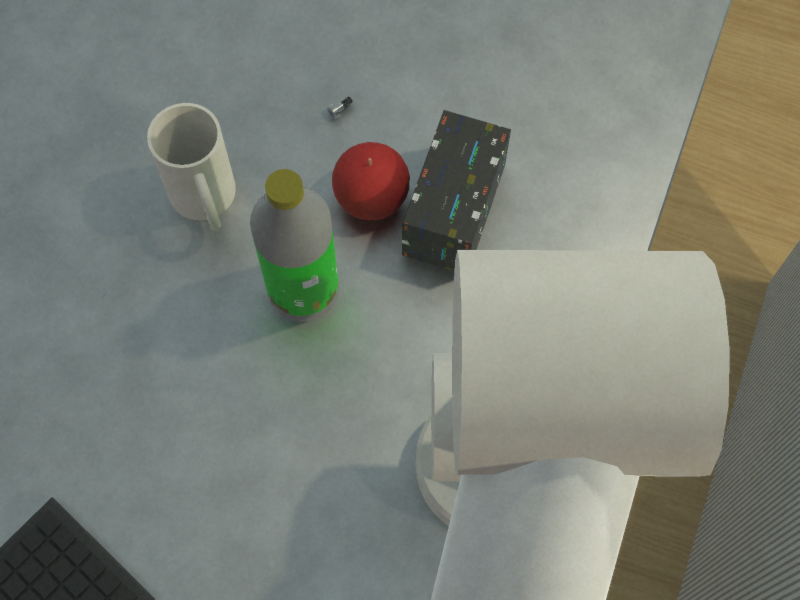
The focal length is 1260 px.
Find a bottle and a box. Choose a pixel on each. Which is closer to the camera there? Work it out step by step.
Bottle: pixel (295, 247), depth ≈ 104.5 cm
Box: pixel (454, 189), depth ≈ 116.1 cm
Compare the depths: 104.5 < 116.1
Closer: bottle
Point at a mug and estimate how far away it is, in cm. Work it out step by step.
Position in the image: (190, 144)
Opposite edges: (173, 105), (215, 230)
Size in the image = √((215 − 173)² + (230 − 105)²) = 132 px
Real size ≈ 12.0 cm
Distance = focal length × real size / size in the image = 1260 × 12.0 / 132 = 114.5 cm
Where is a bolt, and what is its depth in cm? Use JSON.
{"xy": [338, 107], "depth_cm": 126.4}
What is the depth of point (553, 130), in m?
1.267
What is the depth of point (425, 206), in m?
1.154
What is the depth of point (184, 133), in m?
1.196
